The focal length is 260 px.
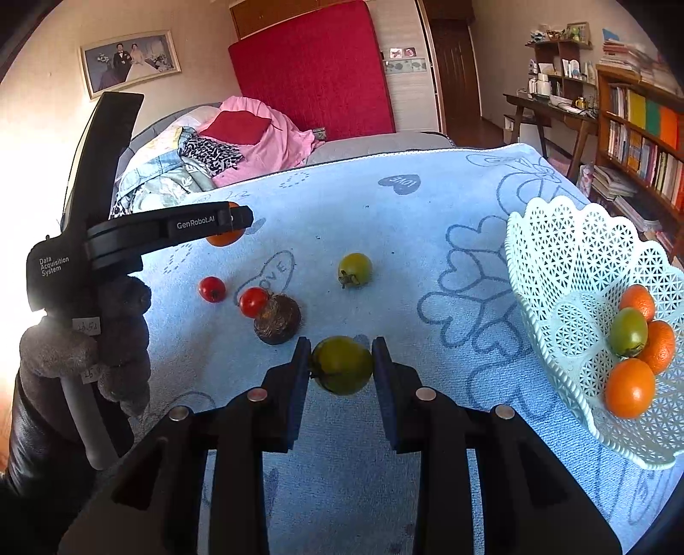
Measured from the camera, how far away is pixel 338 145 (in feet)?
6.34

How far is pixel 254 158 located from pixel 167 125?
42.87 inches

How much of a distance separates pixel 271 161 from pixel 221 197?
111.1 cm

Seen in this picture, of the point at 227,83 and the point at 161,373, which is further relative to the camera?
the point at 227,83

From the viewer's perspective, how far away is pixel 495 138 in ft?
9.02

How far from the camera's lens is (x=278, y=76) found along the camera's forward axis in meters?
2.37

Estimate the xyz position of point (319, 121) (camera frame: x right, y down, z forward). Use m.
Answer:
(-0.226, -1.829, 2.631)

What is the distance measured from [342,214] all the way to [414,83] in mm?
3180

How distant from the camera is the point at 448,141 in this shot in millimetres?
1571

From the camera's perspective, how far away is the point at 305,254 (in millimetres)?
276

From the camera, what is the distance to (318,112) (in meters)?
2.57

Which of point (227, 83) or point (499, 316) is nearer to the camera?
point (499, 316)

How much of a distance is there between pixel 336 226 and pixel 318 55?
3.04 meters

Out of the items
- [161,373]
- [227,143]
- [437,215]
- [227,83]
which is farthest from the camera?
[227,83]

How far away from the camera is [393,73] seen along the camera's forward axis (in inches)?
92.37

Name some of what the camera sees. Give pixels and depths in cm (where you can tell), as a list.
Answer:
- mint lattice basket [569, 256]
- yellow-green tomato [355, 269]: 21.1 cm
- pale blue towel [385, 222]: 28.4 cm

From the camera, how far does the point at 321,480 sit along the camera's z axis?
0.12 metres

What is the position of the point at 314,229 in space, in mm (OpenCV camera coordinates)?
(-29, -61, 309)
